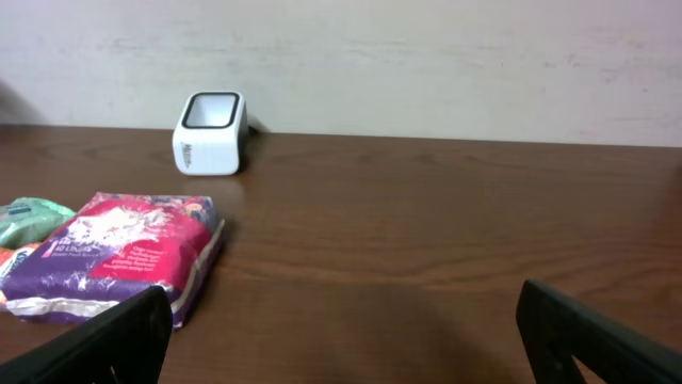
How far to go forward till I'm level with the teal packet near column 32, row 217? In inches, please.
~8.8in.
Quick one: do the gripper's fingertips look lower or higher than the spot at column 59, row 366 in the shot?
Higher.
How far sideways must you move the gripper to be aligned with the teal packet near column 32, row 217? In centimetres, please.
Left 30.4cm.
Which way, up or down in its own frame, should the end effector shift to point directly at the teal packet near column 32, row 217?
Down.
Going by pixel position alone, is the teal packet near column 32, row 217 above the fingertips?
Yes.
